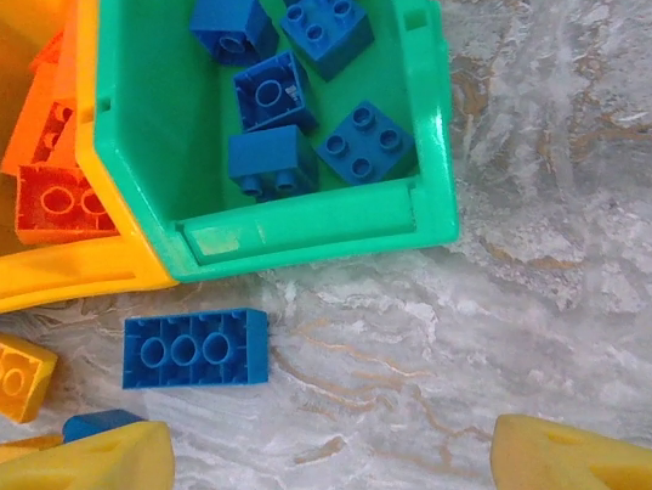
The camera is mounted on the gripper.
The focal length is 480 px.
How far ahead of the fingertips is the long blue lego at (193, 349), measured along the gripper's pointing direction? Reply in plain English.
Roughly 0.109 m.

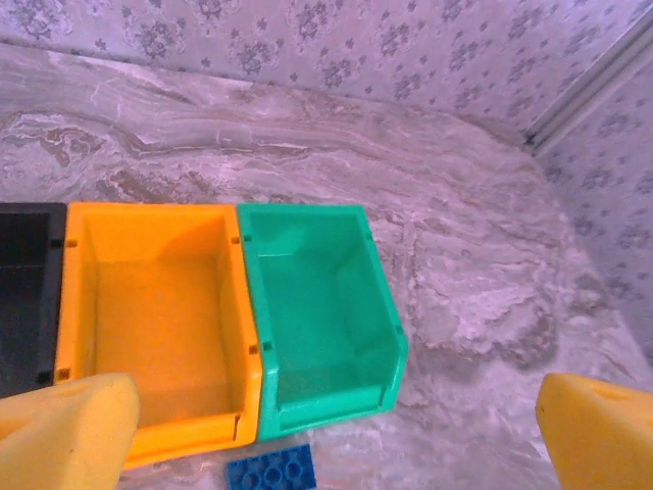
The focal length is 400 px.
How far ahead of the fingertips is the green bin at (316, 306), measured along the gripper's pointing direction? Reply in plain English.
Roughly 0.265 m.

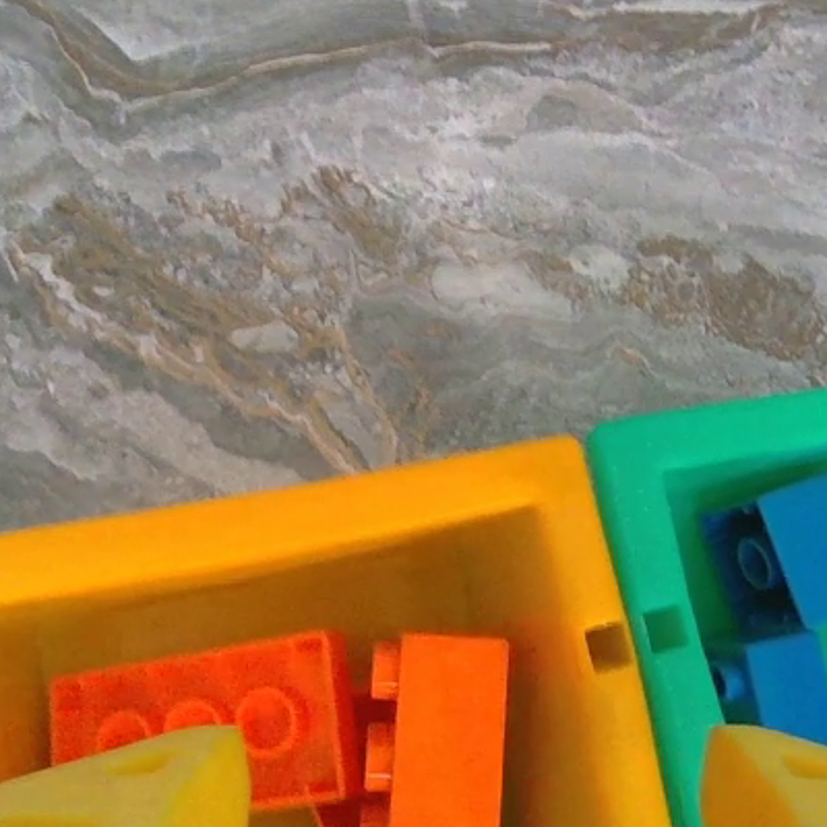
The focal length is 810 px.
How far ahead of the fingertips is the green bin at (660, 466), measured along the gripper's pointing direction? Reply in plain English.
Roughly 0.053 m.

